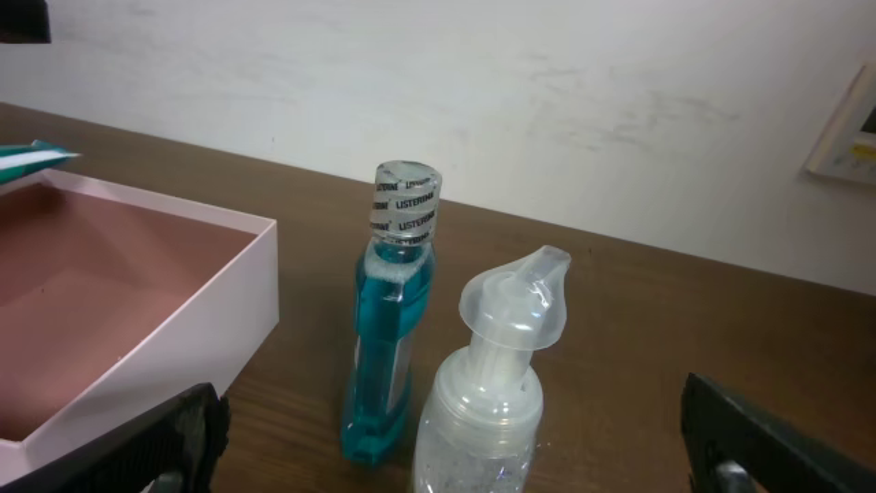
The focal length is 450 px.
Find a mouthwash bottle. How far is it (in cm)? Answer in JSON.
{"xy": [397, 262], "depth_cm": 20.9}
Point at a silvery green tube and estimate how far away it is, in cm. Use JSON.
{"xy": [37, 156], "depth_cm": 27.4}
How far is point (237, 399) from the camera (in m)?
0.290
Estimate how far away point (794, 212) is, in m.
0.548
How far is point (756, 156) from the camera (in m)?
0.527
